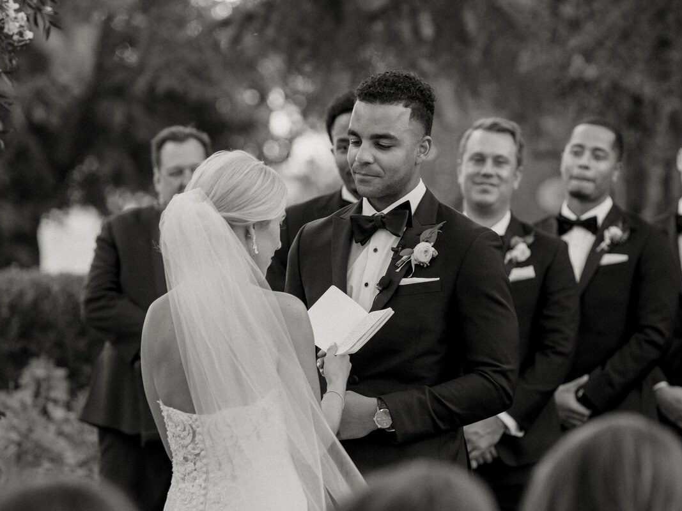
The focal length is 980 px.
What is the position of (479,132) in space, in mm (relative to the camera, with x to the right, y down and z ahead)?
(803, -712, 5674)

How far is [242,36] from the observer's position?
11.2 meters

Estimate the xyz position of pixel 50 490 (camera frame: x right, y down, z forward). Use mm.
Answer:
(-535, 433, 1816)

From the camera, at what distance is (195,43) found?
1227cm

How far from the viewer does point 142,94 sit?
16.4 meters

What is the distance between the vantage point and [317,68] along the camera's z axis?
36.9 feet

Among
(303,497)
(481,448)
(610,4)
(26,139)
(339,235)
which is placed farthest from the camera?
(26,139)

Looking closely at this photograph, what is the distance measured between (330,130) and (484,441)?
2.07 metres

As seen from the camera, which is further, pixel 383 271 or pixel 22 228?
pixel 22 228

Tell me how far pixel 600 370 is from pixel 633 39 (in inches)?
196

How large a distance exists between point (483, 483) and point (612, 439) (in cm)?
344

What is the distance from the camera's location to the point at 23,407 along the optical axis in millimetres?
8077

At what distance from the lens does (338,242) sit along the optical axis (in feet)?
13.5

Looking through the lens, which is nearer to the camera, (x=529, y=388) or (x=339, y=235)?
(x=339, y=235)

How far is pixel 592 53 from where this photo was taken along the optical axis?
9.76 metres

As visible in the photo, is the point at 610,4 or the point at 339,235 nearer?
the point at 339,235

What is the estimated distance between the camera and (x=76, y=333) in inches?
351

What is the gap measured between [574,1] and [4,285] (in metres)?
6.25

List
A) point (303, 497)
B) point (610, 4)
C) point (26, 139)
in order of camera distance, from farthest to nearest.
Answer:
point (26, 139) → point (610, 4) → point (303, 497)

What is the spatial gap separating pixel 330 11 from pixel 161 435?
7.94m

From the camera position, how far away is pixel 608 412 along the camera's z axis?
5.65m

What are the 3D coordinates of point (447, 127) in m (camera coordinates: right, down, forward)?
(1.33, -1.60, 12.23)

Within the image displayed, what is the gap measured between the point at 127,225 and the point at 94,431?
2.98m
